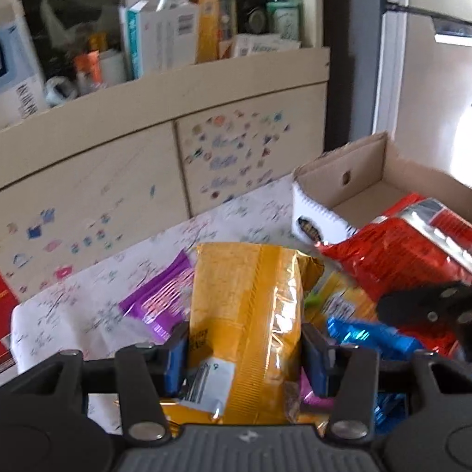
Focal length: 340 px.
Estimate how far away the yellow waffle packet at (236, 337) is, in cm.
12.1
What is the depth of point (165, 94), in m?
0.36
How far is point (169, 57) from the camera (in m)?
0.34
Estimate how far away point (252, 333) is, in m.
0.12
